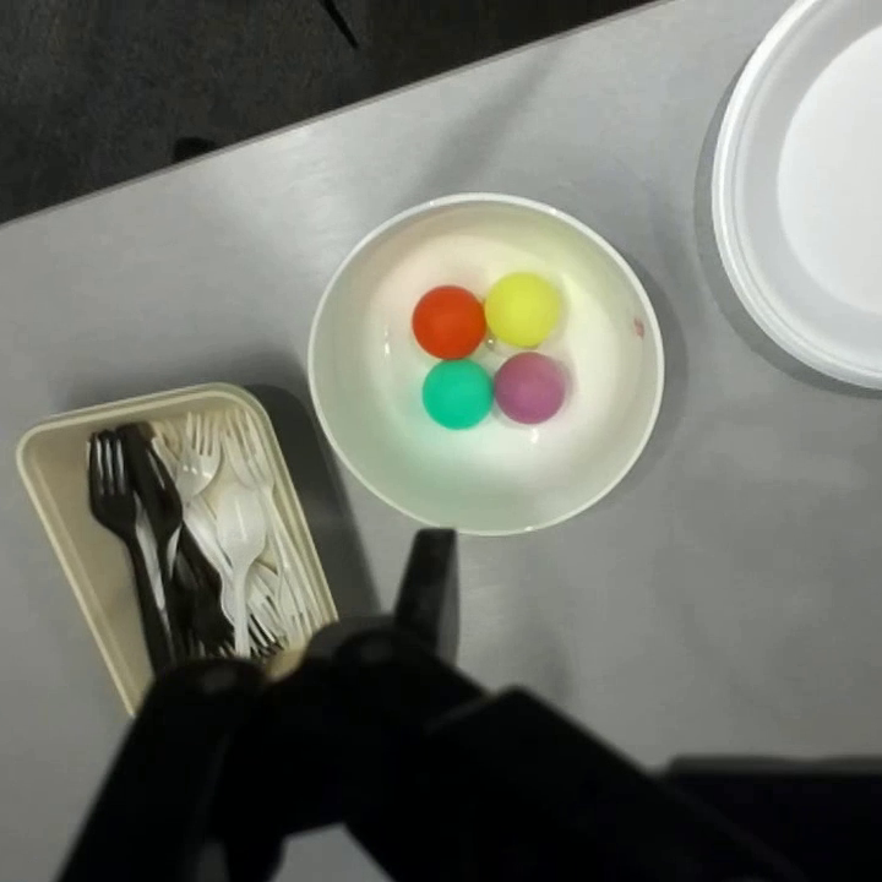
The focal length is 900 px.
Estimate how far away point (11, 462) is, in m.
0.56
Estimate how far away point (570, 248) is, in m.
0.45
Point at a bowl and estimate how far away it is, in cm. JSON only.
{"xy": [520, 484], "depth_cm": 50.0}
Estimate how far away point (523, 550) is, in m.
0.56
